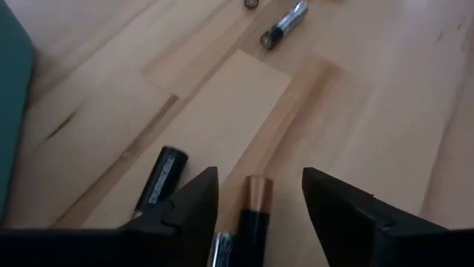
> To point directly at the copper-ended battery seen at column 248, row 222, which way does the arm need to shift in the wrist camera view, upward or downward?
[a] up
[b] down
b
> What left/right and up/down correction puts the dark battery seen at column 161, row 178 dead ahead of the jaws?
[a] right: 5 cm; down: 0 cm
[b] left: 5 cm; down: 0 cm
b
